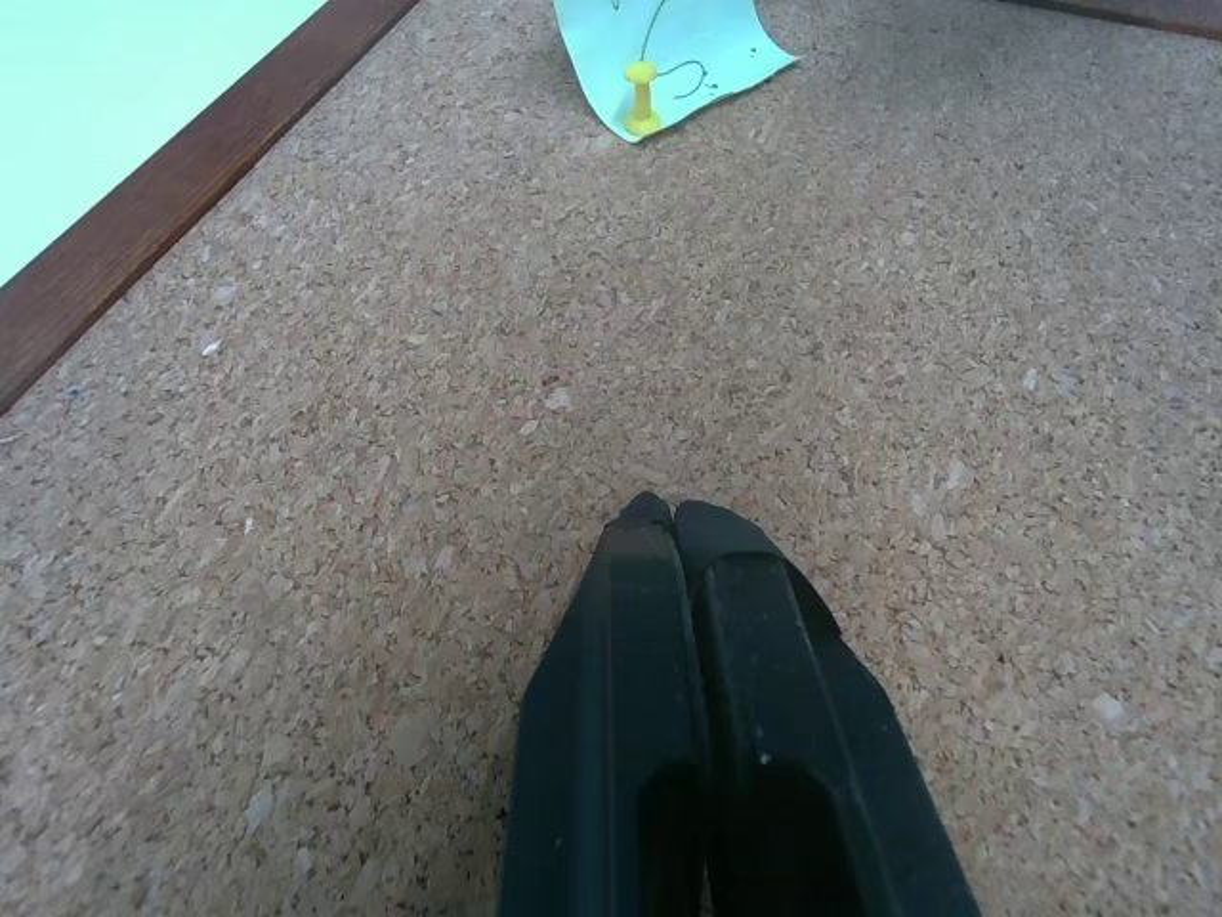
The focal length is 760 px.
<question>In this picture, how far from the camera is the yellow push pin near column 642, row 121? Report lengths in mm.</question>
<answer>Approx. 154 mm</answer>
